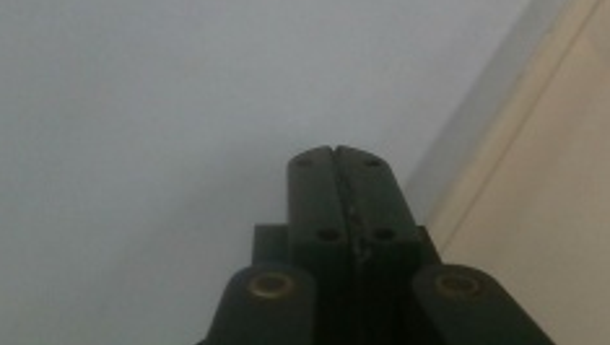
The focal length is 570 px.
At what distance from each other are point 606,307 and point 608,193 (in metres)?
0.025

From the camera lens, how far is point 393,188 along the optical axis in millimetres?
89

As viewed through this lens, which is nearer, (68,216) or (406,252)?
(406,252)

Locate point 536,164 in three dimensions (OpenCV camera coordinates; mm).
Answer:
(50, -2, 125)

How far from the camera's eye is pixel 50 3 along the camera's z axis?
0.122 metres

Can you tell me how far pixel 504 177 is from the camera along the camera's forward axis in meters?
0.123

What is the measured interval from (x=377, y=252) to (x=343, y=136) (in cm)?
5.0

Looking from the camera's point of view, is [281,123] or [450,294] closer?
[450,294]

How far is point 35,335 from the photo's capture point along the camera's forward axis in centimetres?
10.1

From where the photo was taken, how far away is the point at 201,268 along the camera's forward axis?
109 millimetres

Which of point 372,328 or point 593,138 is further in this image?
point 593,138

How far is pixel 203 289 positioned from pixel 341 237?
42 millimetres

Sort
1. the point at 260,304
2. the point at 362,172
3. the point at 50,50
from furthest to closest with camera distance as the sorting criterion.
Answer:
1. the point at 50,50
2. the point at 362,172
3. the point at 260,304

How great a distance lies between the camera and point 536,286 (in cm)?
11.5

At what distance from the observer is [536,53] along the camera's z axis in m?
0.136

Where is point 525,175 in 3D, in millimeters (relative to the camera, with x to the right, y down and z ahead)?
(47, 1, 124)

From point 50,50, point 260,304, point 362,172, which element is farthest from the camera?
point 50,50

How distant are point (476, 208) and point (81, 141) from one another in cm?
8.3

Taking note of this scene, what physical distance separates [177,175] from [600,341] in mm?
90

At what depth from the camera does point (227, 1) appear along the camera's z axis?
12.9 cm

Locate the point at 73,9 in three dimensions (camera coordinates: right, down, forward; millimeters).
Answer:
(-52, -36, 122)

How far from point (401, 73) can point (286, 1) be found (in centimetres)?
3.1

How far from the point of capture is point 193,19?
126mm
